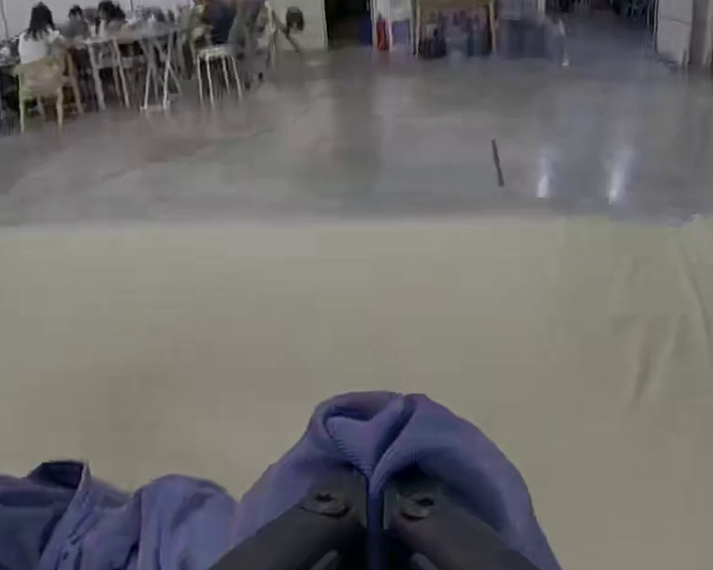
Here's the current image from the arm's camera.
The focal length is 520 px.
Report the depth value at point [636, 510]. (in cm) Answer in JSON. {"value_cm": 45.4}
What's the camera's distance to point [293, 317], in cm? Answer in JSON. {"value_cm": 79.1}
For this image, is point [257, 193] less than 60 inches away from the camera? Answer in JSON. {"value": false}
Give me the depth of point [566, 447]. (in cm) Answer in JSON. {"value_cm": 53.7}
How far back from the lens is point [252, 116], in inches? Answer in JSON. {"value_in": 153.9}
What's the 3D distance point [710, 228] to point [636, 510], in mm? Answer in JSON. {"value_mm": 719}
